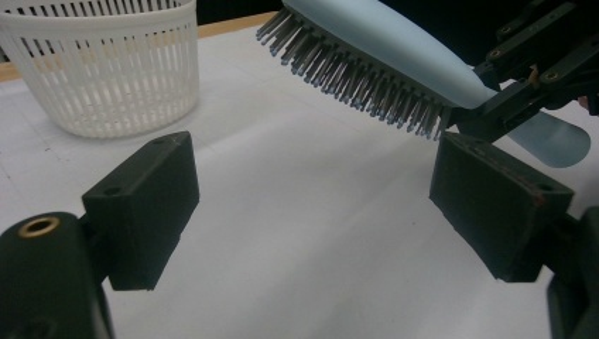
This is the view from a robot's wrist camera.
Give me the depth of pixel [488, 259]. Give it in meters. ~0.082 metres.
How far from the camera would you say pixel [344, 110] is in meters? ~0.320 metres.
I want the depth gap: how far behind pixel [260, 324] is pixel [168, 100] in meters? ~0.102 metres.
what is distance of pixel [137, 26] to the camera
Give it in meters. ~0.203 metres.
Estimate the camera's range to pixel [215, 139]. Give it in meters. ~0.263 metres.
